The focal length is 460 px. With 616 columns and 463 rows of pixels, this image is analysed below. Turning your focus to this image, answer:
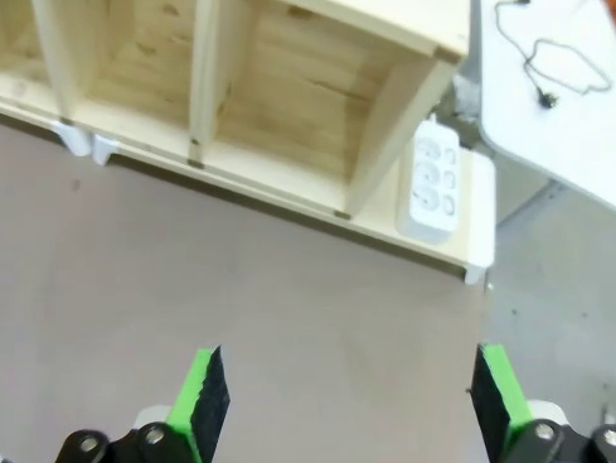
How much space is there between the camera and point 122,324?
0.50 m

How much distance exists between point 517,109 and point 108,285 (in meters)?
0.83

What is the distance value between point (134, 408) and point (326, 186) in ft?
1.15

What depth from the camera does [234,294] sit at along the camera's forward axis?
1.786 ft

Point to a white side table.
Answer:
[590, 134]

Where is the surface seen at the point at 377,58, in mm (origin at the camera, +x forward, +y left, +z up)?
(552, -87, 222)

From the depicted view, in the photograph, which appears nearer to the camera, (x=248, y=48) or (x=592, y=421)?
(x=248, y=48)

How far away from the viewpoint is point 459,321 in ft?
1.97

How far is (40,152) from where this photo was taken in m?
0.56

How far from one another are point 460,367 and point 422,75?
1.284ft

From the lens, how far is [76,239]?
20.62 inches

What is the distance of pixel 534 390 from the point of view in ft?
5.19

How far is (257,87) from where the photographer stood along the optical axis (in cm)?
60.4

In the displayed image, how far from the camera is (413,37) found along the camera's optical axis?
1.029 feet

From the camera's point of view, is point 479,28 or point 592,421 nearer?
point 479,28

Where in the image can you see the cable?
(547,100)

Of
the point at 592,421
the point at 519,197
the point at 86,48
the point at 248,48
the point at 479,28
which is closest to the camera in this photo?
the point at 86,48

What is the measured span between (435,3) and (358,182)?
226 mm

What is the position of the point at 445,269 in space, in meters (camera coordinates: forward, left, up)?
(0.629, -0.196, -0.054)
